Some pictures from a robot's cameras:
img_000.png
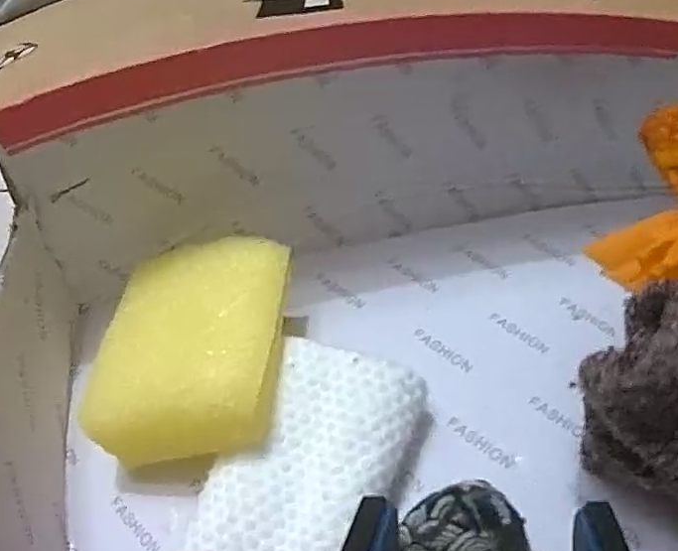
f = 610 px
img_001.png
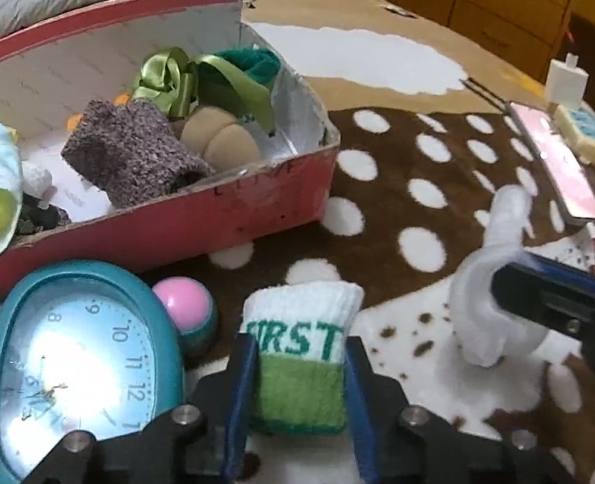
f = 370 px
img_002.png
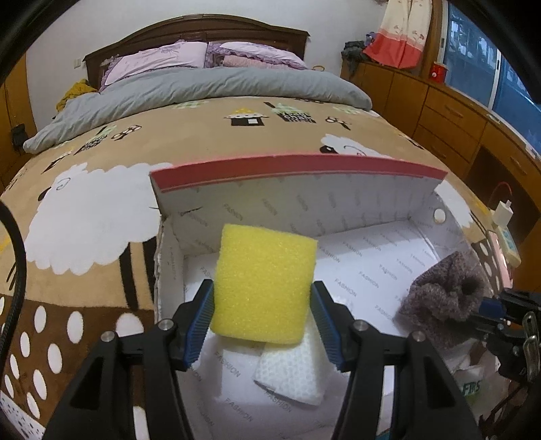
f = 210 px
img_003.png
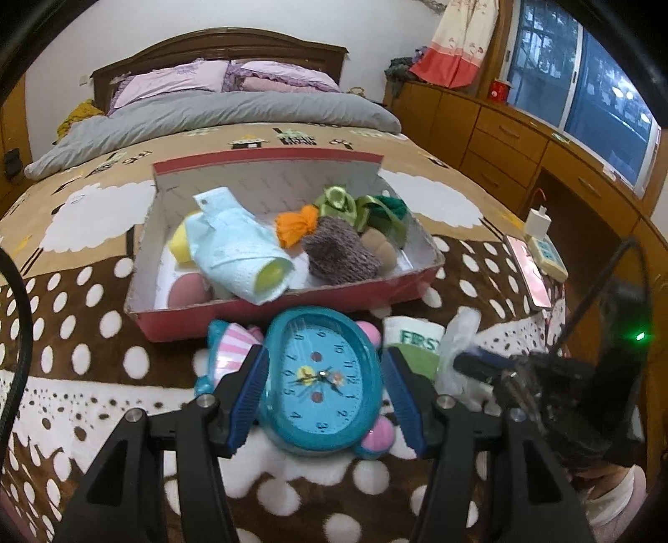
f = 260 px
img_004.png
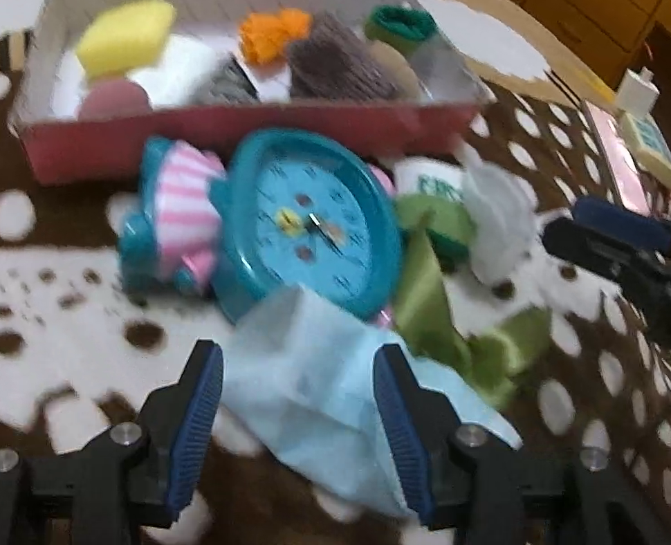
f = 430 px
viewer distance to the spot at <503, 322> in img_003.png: 10.0 inches
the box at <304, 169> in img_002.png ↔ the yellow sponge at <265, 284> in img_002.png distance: 2.9 inches
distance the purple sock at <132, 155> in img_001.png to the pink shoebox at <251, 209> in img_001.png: 2.4 inches
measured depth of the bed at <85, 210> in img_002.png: 8.2 inches
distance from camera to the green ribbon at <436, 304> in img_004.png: 6.7 inches
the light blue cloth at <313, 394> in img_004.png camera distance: 5.6 inches
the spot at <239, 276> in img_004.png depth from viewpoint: 6.1 inches
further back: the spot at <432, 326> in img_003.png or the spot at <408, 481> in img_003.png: The spot at <432, 326> in img_003.png
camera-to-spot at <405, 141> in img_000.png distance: 8.0 inches
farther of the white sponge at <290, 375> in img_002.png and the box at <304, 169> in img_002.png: The box
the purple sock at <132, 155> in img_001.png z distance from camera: 5.7 inches
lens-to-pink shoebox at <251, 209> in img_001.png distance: 6.6 inches
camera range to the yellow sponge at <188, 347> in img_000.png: 6.5 inches
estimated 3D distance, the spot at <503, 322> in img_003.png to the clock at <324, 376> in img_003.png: 9.3 inches
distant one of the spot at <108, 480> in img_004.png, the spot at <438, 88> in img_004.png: The spot at <438, 88> in img_004.png
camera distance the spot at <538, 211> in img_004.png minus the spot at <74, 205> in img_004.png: 3.9 inches
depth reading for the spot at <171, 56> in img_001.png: 8.0 inches
